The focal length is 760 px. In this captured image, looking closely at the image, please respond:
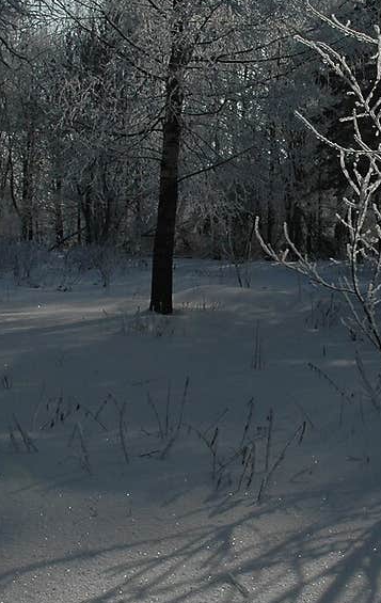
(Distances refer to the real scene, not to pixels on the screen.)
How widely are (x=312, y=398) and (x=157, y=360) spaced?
1412mm

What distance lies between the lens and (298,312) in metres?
8.58

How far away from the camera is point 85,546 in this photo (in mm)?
2711

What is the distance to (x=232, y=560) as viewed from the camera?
8.48ft

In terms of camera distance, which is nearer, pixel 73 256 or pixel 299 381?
pixel 299 381

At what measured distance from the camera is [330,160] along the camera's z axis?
754 inches

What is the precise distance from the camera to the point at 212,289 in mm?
10899

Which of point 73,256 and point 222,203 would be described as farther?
point 73,256

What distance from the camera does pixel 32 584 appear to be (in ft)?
8.07

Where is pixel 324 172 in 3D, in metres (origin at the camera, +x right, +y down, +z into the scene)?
(4.15, -3.99, 23.01)

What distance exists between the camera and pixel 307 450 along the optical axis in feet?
12.1

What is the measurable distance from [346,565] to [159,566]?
0.61 m

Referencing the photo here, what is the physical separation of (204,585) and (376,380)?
9.40 ft

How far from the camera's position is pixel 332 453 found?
367cm

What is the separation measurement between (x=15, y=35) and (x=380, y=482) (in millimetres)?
3523

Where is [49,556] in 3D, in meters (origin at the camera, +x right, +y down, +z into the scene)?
(-0.45, 0.83, 2.64)

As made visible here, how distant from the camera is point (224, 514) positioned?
2.96 metres

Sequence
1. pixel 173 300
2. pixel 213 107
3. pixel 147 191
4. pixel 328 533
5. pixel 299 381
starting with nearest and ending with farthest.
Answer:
pixel 328 533 < pixel 299 381 < pixel 213 107 < pixel 173 300 < pixel 147 191

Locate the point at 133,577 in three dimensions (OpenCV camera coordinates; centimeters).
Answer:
(-17, 86, 248)

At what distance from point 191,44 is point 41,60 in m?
2.00

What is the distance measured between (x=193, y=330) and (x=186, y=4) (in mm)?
2871

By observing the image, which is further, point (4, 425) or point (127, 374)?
point (127, 374)

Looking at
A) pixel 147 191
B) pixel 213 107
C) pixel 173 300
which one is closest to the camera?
pixel 213 107
